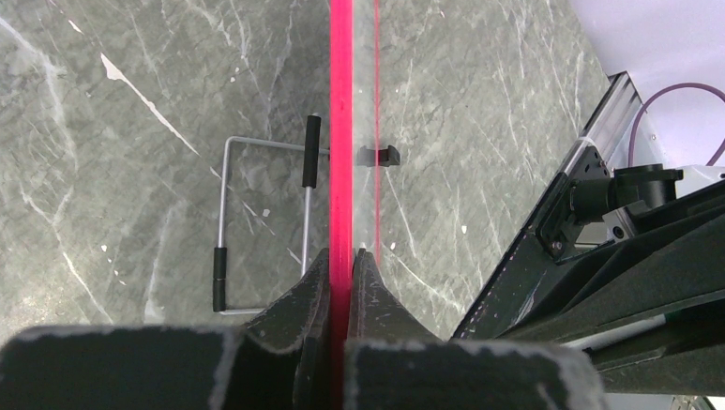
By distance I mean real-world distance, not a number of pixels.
Say how far point (197,268) is from point (496,205).
=> 36.7 centimeters
How far is it from point (570,246) over to point (634,175)?
=> 13.7 centimeters
How far back from the lens is point (197,268)?
=> 33.4 centimeters
camera to point (136,211) distance pls
=> 31.5 centimeters
Can you tell me which is farther away, point (634,175) or point (272,326)?
=> point (634,175)
For this image, determine the depth of point (496,205).
=> 52.3 centimeters
